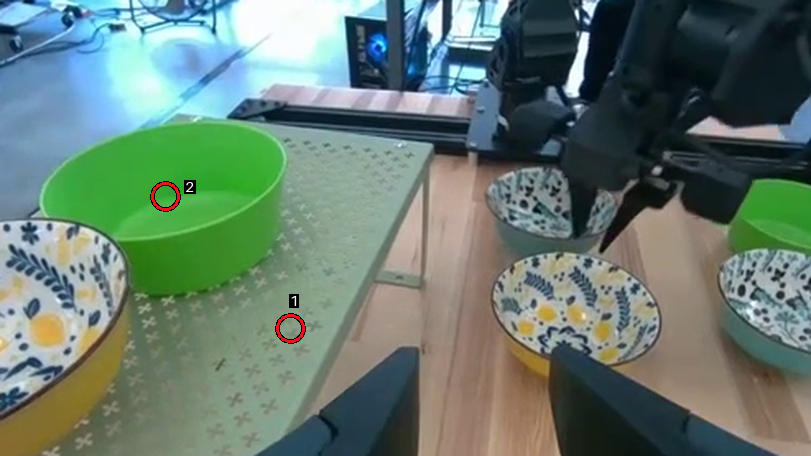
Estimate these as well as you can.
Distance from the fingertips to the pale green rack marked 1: 16.7 cm.
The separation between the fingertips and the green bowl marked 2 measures 28.4 cm.
